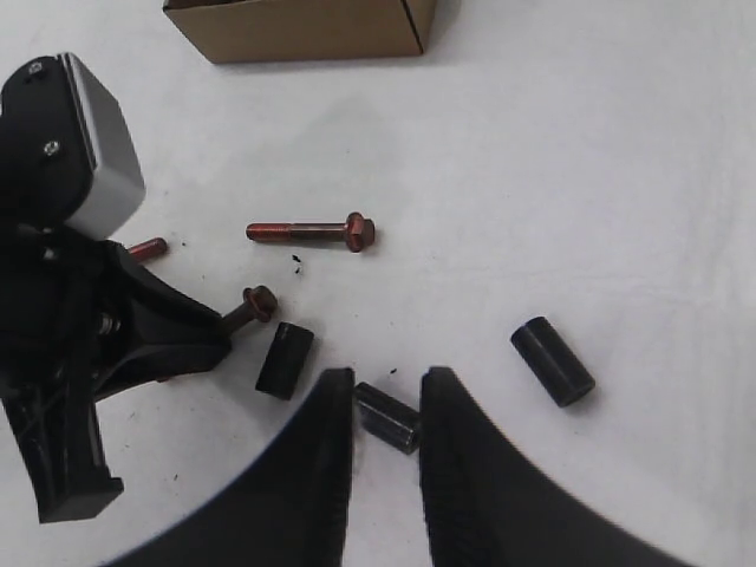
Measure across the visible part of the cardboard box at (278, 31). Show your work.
True span ≈ 15.1 cm
Edges: (181, 31), (429, 31)
Span in the image = 429 - 181 = 248 px
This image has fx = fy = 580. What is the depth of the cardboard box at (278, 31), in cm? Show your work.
Distance = focal length × true span / span in the image = 580 × 15.1 / 248 = 35.3 cm
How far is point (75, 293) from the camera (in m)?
0.198
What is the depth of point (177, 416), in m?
0.289
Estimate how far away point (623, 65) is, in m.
0.284
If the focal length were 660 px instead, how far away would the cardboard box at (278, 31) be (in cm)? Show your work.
Distance = focal length × true span / span in the image = 660 × 15.1 / 248 = 40.2 cm
